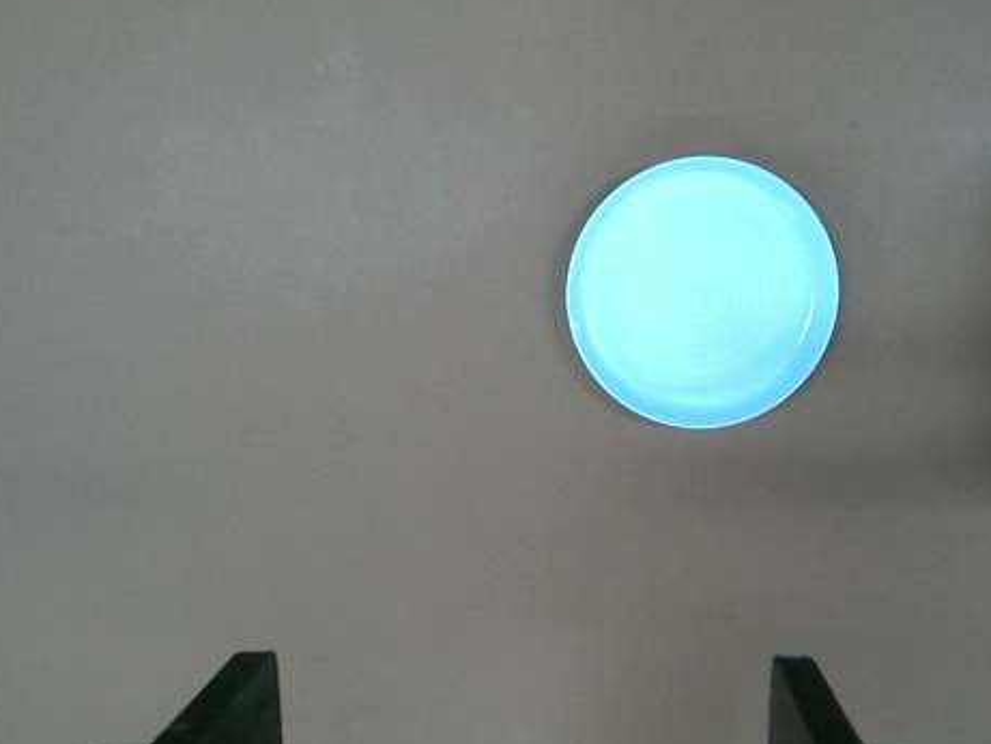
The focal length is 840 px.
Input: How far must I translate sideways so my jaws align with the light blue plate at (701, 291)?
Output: Right by 0.097 m.
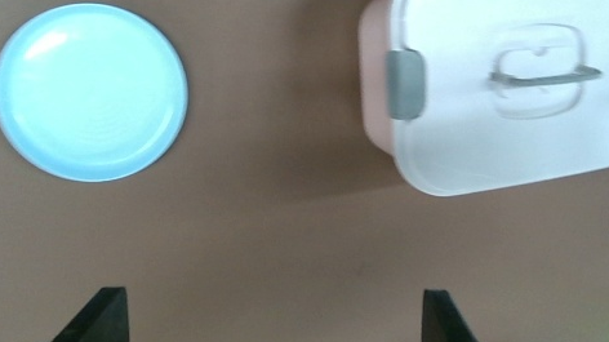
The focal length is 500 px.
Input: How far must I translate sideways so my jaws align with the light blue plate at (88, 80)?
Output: Left by 0.219 m.
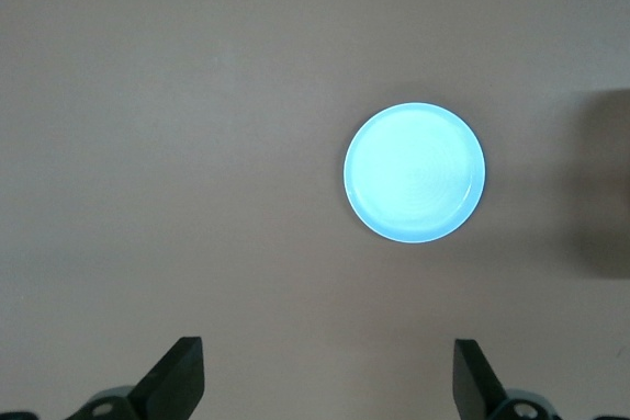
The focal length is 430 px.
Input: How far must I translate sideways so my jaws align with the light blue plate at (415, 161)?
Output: Right by 0.091 m.
